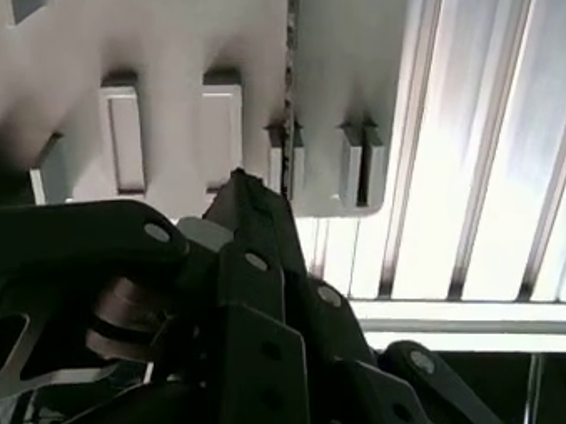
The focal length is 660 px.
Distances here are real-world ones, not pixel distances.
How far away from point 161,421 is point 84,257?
0.100 feet

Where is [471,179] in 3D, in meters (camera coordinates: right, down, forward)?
(0.095, -0.016, 0.350)

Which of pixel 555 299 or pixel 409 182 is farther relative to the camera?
pixel 555 299

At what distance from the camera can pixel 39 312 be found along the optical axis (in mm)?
97

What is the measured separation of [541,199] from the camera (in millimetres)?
358

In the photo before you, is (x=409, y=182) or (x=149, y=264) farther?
(x=409, y=182)

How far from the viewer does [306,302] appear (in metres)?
0.126

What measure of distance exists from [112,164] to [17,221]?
0.725 feet

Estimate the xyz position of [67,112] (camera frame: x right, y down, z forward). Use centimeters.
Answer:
(-10.2, -4.7, 30.9)

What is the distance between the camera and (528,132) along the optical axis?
0.340 m

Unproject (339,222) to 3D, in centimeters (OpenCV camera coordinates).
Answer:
(2.9, 0.6, 35.6)

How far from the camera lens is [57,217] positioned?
0.335ft

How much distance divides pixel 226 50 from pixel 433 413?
22.1cm

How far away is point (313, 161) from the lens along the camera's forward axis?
13.05 inches

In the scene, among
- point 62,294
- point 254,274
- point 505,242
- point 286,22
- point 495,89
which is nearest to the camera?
point 62,294

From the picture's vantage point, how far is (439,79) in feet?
1.063

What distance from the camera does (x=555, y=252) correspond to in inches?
14.80

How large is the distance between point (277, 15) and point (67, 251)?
8.77 inches

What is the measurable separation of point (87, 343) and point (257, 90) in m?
0.219

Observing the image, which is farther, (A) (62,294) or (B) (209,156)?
(B) (209,156)

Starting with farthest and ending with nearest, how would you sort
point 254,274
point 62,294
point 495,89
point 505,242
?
1. point 505,242
2. point 495,89
3. point 254,274
4. point 62,294

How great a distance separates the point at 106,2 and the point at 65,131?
64 millimetres

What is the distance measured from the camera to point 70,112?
309mm
